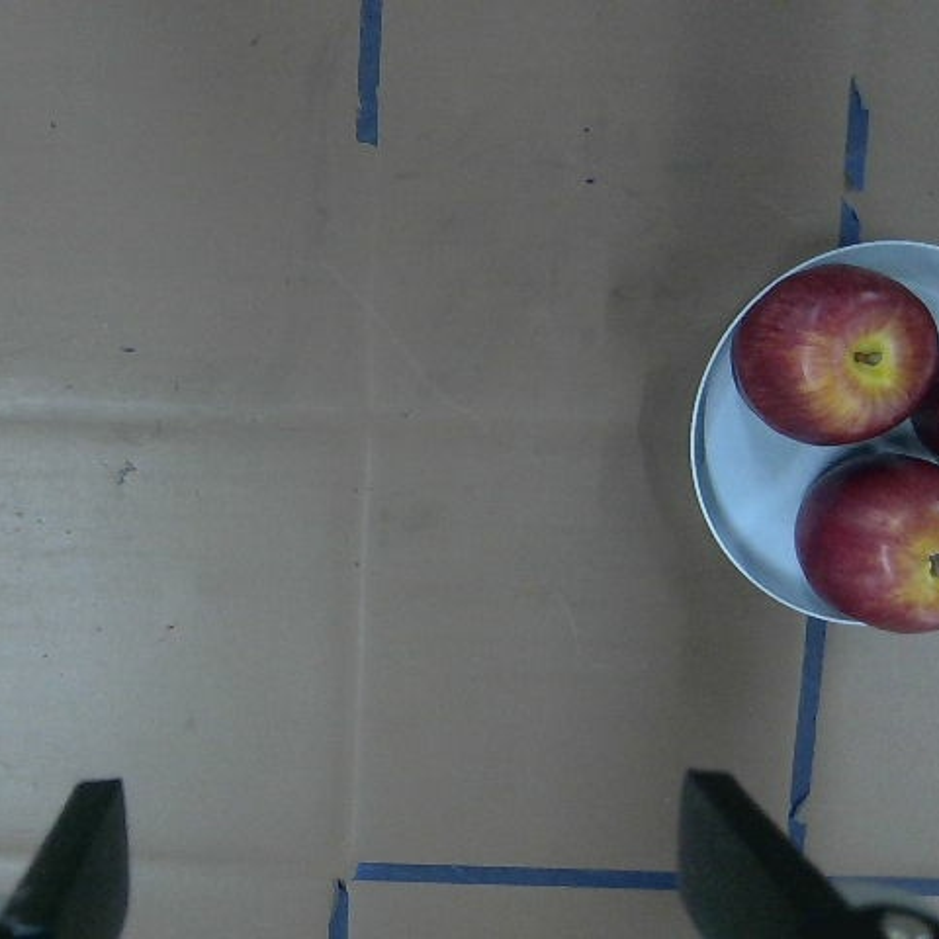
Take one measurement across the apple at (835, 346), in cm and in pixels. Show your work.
Actual span: about 7.7 cm
Edges: (835, 265), (835, 443)
Span in the image = 443 - 265 = 178 px
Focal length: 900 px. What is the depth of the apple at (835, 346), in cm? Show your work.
Distance = focal length * actual span / span in the image = 900 * 7.7 / 178 = 38.9 cm
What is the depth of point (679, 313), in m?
0.445
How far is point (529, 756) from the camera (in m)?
0.469
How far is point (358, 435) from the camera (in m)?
0.452
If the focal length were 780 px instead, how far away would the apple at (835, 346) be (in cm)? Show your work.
Distance = focal length * actual span / span in the image = 780 * 7.7 / 178 = 33.7 cm
